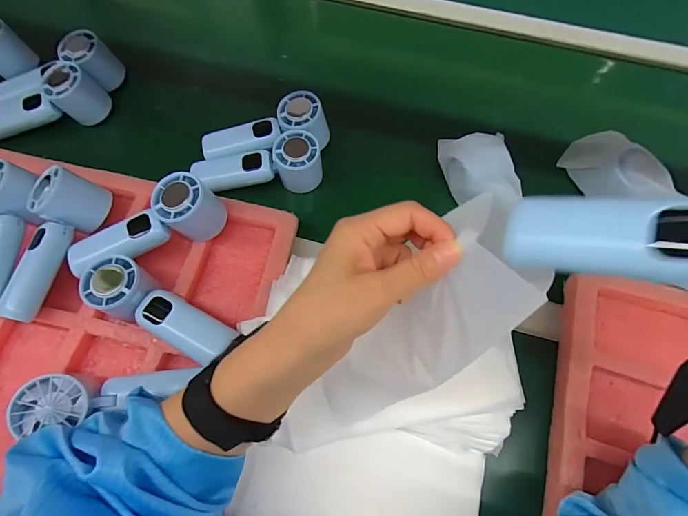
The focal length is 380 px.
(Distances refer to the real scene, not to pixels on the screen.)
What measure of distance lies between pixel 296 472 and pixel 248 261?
21.2 cm

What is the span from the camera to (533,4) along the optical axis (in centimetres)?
85.0

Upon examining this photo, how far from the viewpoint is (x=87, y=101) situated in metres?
0.458

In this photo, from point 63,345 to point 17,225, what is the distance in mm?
128

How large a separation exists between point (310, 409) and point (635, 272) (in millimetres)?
276

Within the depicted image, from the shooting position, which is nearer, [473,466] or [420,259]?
[420,259]

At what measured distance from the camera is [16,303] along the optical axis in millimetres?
353

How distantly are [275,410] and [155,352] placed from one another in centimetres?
16.7

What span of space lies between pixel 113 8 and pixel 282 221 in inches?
22.92

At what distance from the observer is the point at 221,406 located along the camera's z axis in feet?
0.783

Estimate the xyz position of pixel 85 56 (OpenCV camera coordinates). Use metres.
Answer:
(-0.304, -0.237, 0.452)

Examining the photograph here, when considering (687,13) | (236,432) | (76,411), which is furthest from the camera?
(687,13)

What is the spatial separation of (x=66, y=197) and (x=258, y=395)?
0.290 meters

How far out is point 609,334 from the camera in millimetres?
394

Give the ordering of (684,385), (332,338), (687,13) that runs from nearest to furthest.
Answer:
(332,338) < (684,385) < (687,13)

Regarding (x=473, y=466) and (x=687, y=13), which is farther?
(x=687, y=13)

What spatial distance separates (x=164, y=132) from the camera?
1.977ft

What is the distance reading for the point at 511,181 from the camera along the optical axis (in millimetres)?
432

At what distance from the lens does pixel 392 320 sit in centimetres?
29.6

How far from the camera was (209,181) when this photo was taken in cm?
40.1

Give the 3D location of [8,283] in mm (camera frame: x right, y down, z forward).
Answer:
(-312, 24, 358)

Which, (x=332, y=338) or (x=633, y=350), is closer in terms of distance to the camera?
(x=332, y=338)

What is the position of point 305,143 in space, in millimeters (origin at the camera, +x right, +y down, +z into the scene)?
(-43, -129, 435)
